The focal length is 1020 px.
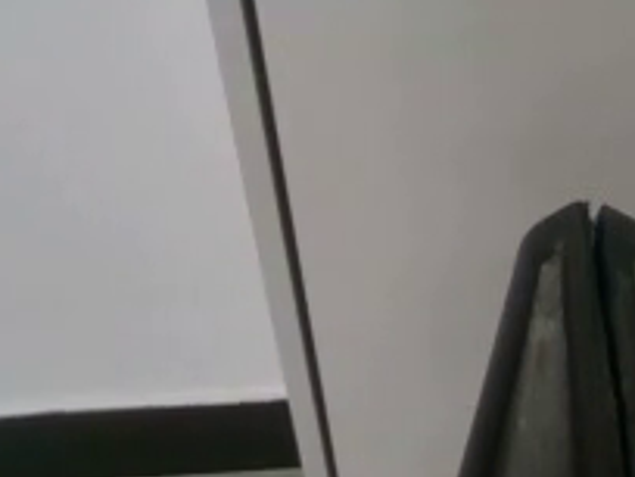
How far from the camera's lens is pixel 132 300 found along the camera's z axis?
2.262 ft

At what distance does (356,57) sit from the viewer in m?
0.27

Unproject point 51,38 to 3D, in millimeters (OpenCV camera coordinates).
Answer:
(-137, -105, 584)

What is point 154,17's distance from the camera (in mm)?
570

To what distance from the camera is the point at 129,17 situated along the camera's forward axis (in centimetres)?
57.1

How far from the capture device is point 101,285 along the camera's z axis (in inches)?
26.87

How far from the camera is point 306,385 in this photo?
0.34 metres

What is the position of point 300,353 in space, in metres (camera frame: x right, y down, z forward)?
(-0.004, 0.036, 0.326)

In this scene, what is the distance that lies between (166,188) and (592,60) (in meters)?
0.41

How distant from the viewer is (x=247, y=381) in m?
0.72

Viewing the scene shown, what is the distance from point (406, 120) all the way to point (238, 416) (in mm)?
488

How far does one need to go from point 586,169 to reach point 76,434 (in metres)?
0.55

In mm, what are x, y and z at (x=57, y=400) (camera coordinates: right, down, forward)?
(-173, 112, 743)

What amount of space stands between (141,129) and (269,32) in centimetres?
35.8

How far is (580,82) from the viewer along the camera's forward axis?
266 mm

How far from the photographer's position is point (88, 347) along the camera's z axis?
71.6 cm
